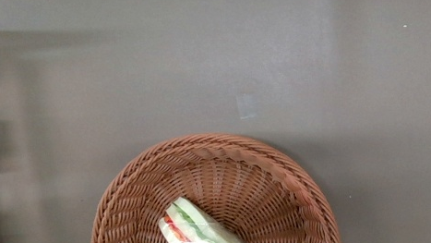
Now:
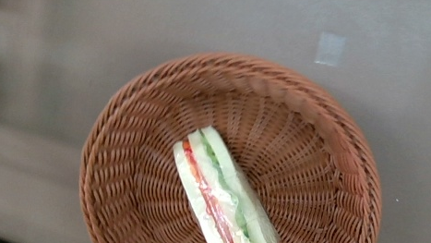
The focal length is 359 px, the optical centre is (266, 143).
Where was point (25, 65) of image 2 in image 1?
[29, 206]
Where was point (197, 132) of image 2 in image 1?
[172, 205]
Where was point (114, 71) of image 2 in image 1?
[97, 184]
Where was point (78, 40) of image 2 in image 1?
[62, 172]
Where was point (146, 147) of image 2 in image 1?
[140, 233]
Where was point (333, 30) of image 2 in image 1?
[243, 90]
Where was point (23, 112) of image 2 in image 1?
out of view
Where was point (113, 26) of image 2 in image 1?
[84, 152]
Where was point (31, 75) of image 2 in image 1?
[36, 212]
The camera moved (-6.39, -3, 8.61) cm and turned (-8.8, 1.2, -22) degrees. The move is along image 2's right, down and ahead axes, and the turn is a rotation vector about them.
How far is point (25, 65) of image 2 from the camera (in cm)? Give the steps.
In image 1: (29, 206)
Lens distortion: small
Without the rotation = (29, 206) rotated by (8.8, -1.2, 22) degrees = (21, 56)
Parallax in y = 56 - 65 = -9 px, too small to triangulate
Depth by eye ≈ 38.4 cm
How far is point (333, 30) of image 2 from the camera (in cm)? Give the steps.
In image 1: (243, 90)
Lens distortion: small
Without the rotation = (243, 90) rotated by (8.8, -1.2, 22) degrees = (268, 27)
Parallax in x = 268 - 333 = -65 px
Pixels from centre = 268 - 266 = 2 px
Depth = (focal length × move right - pixels from centre × move ahead) / parallax = (359 × (-6.39) - 2 × 8.61) / (-65) = (-2294.01 - 17.22) / (-65) = -2311.23 / (-65) = 35.6 cm
